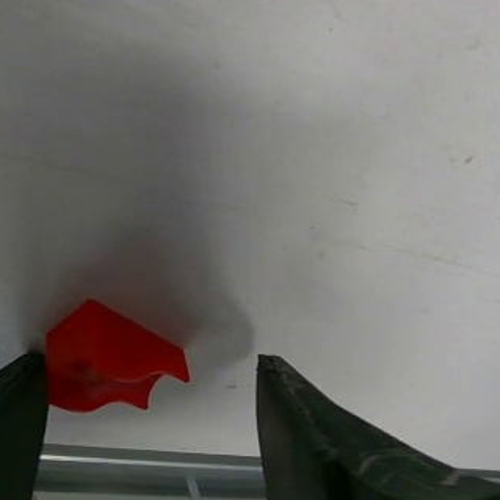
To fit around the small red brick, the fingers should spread 2.1 cm.
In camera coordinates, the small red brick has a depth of 13.5 cm.
